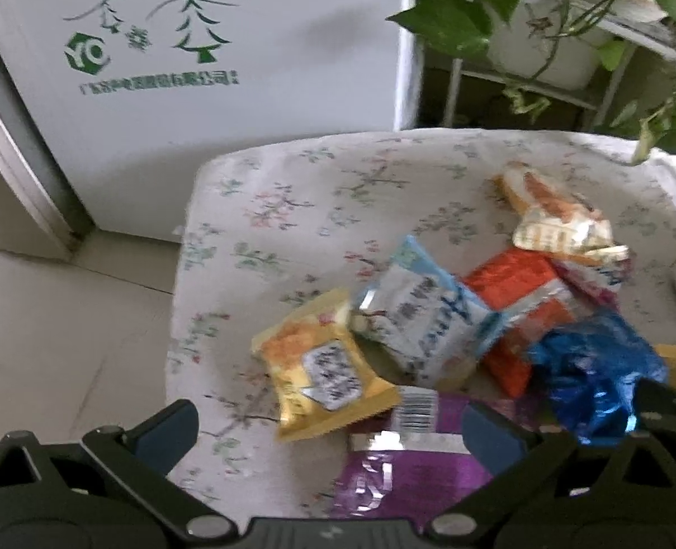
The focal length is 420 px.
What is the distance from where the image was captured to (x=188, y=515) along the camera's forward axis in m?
0.06

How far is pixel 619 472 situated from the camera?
2.48 inches

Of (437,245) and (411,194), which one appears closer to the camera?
(437,245)

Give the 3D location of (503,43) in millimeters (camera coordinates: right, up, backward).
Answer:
(247, 350, -521)

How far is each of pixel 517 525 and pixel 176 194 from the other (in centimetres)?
56.1

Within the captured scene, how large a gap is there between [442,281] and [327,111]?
22.8cm

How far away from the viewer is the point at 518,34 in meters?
0.50

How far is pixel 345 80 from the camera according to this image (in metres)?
0.34

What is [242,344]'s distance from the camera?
25.2 cm

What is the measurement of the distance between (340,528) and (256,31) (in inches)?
14.47

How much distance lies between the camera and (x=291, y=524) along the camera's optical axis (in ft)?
0.19

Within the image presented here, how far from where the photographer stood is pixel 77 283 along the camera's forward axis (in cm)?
63.5

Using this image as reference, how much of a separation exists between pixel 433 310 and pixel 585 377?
0.09 metres

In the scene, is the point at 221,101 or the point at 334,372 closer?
the point at 334,372

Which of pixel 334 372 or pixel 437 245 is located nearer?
pixel 334 372

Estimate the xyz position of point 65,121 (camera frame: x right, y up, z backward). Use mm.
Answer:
(-364, 214, -448)

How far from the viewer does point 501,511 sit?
0.195ft

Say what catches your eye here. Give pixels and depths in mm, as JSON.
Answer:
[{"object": "floral table", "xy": [280, 199], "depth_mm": 333}]
